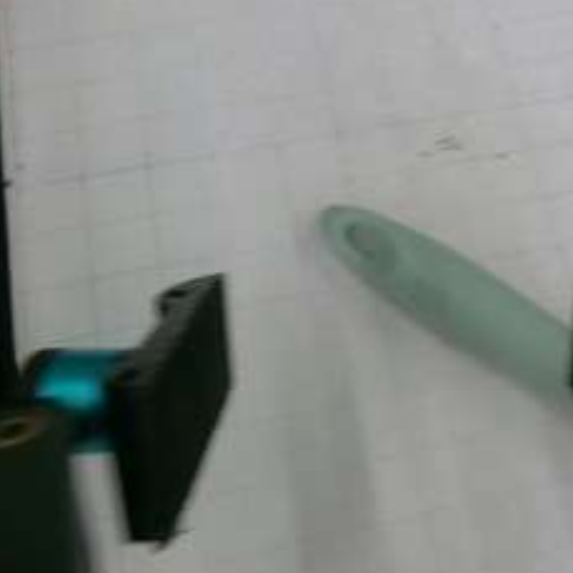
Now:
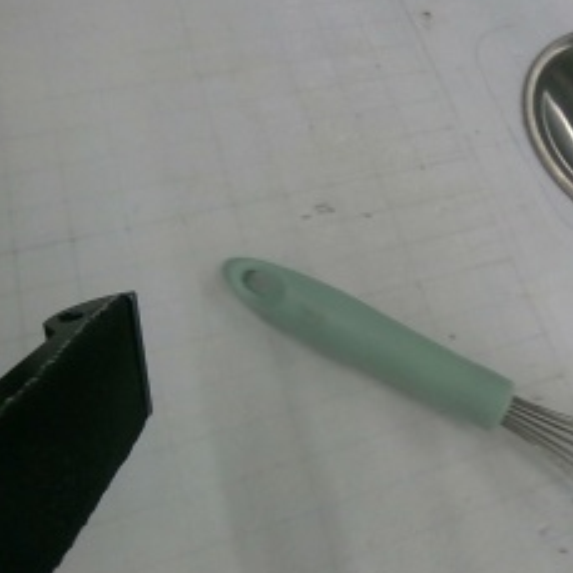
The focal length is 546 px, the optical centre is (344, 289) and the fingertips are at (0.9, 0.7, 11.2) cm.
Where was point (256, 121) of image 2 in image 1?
[368, 29]
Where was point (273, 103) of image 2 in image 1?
[391, 7]
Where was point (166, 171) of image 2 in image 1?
[258, 88]
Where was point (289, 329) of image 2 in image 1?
[396, 299]
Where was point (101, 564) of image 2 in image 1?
[177, 549]
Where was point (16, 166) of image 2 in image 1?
[86, 73]
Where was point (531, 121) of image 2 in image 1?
out of view
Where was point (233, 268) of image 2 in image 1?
[335, 220]
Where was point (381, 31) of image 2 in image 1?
out of view
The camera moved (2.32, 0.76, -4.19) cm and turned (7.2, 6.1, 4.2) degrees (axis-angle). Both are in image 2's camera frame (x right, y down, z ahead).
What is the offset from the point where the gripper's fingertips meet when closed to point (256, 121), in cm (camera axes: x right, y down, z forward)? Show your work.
Same point in image 1: (368, 29)
Lens distortion: small
Corrected for the turn = (368, 29) rotated by (-7.2, -6.1, -4.2) degrees = (294, 109)
Disparity in x = 294 - 256 = 38 px
Pixels from centre = 294 - 344 = -50 px
Depth = (focal length * move right - pixels from centre * move ahead) / disparity = (546 * 2.32 - (-50) * (-4.19)) / 38 = (1266.72 - 209.5) / 38 = 1057.22 / 38 = 27.8 cm
Right of the camera = (x - centre x) * depth / focal length = (256 - 344) * 27.8 / 546 = -4.5 cm
Down from the camera = (y - centre y) * depth / focal length = (121 - 289) * 27.8 / 546 = -8.6 cm
From the fingertips = (right, down, depth) - fingertips = (-4.5, -8.6, 27.8) - (0.9, 0.7, 11.2) = (-5.4, -9.3, 16.6) cm
Would the fingertips close on that exact spot? no
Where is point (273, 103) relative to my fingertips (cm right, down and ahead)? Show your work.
Same point in image 1: (391, 7)
Lens distortion: small
Corrected for the turn = (391, 7) rotated by (-7.2, -6.1, -4.2) degrees = (315, 89)
Disparity in x = 315 - 273 = 42 px
Pixels from centre = 315 - 344 = -29 px
Depth = (focal length * move right - pixels from centre * move ahead) / disparity = (546 * 2.32 - (-29) * (-4.19)) / 42 = (1266.72 - 121.51) / 42 = 1145.21 / 42 = 27.3 cm
Right of the camera = (x - centre x) * depth / focal length = (273 - 344) * 27.3 / 546 = -3.5 cm
Down from the camera = (y - centre y) * depth / focal length = (103 - 289) * 27.3 / 546 = -9.3 cm
From the fingertips = (right, down, depth) - fingertips = (-3.5, -9.3, 27.3) - (0.9, 0.7, 11.2) = (-4.4, -10.0, 16.1) cm
Would the fingertips close on that exact spot? no
